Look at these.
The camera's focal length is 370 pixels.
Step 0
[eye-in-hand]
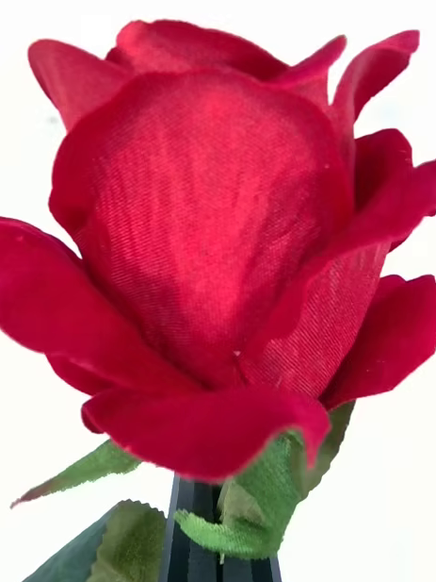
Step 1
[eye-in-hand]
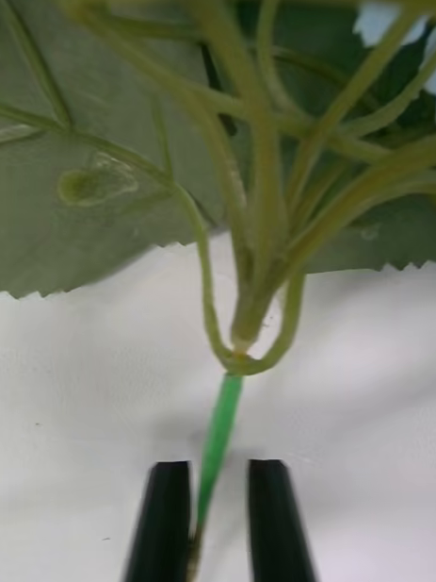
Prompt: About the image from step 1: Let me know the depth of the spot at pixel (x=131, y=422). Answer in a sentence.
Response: It's 104 mm away.

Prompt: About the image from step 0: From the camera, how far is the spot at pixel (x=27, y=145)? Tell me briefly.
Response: Roughly 240 mm.

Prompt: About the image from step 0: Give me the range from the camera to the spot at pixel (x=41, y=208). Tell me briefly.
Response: About 241 mm.

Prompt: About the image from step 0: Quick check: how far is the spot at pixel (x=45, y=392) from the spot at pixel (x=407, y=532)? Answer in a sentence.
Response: It comes to 264 mm.

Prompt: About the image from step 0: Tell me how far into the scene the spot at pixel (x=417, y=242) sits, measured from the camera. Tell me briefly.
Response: About 254 mm from the camera.

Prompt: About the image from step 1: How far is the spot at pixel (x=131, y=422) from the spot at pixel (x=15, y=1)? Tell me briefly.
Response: Approximately 96 mm.

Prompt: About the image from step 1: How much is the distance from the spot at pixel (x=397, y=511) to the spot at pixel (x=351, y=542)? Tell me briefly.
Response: roughly 22 mm

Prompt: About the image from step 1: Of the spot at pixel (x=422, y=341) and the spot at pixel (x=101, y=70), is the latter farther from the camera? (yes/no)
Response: No.

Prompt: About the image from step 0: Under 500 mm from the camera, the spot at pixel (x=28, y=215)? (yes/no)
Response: Yes.

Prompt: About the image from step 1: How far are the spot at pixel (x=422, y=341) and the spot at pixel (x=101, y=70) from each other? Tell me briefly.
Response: Somewhere around 93 mm.

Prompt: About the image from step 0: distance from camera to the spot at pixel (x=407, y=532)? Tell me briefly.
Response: Maybe 252 mm.

